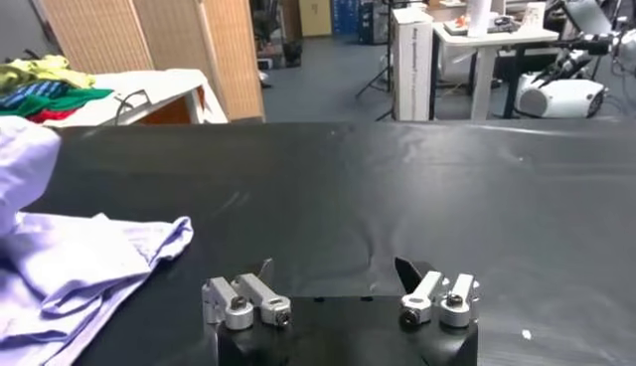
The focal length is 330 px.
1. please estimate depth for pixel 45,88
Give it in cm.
82.3
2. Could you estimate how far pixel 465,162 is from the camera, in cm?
44.0
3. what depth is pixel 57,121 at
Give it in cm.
78.1
